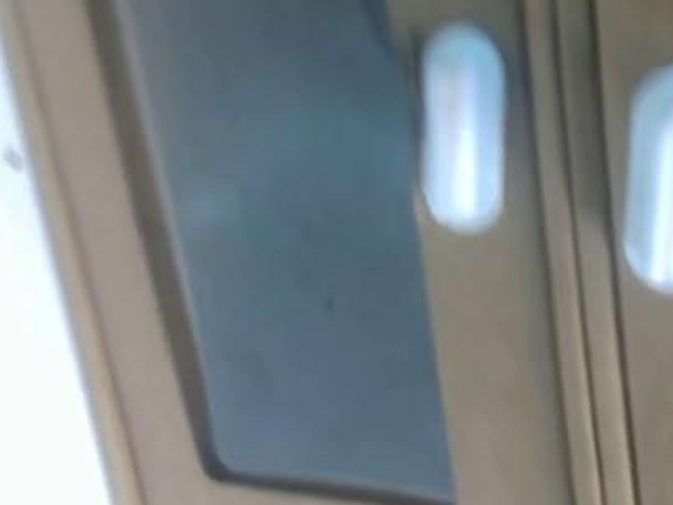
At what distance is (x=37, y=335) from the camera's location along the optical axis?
26.4 centimetres

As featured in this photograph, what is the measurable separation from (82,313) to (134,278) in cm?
2.0

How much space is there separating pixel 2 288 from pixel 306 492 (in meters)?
0.091

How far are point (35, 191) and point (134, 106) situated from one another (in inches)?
1.56

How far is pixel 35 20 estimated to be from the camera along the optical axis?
0.247 metres

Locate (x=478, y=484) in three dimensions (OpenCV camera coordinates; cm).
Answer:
(3.0, 5.0, 21.4)

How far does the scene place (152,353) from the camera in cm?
25.9

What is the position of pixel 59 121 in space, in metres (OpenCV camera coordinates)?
(-0.067, -0.032, 0.252)

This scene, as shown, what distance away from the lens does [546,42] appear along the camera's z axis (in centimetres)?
17.9

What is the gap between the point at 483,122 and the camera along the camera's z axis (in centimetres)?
18.4

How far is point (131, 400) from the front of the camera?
266mm

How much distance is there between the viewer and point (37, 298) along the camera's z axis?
0.264 m

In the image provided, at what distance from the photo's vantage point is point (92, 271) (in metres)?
0.261

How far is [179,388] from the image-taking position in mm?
257

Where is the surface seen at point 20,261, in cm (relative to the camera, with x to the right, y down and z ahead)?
(-7.9, 0.2, 26.1)
